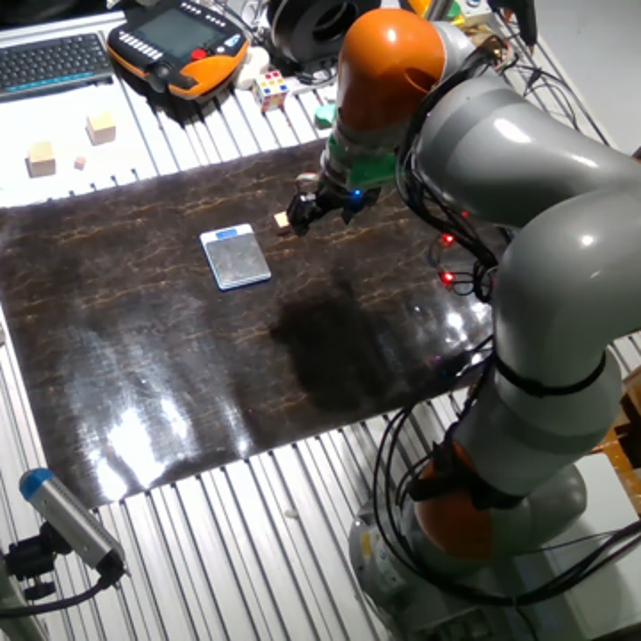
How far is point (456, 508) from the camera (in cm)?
94.6
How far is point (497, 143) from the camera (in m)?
0.828
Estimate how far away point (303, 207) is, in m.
1.238
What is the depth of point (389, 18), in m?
0.957
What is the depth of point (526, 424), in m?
0.859
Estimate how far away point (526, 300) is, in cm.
73.1
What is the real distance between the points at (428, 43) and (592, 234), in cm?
36.4
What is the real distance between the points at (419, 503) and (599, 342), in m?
0.337
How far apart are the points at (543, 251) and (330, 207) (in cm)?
55.5
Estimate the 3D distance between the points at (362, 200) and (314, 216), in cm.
9.8
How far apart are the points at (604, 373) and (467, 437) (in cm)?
18.7
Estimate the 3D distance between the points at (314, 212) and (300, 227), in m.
0.042
